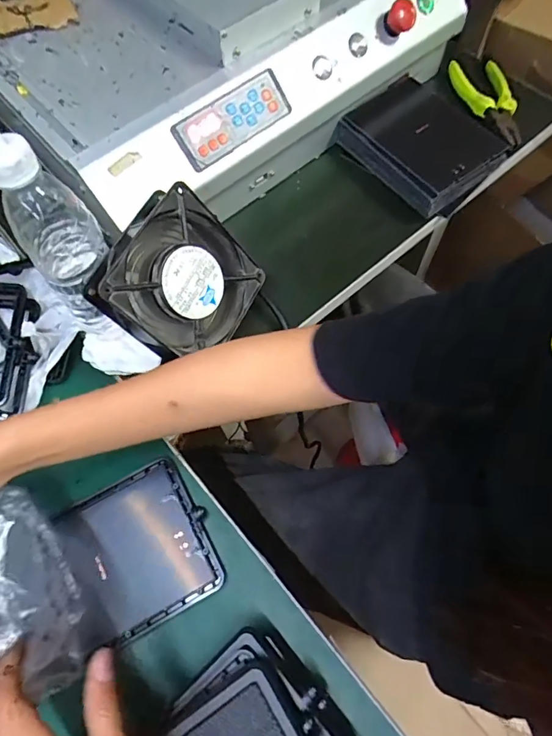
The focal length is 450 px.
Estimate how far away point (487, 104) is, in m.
0.50
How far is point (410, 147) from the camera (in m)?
0.48
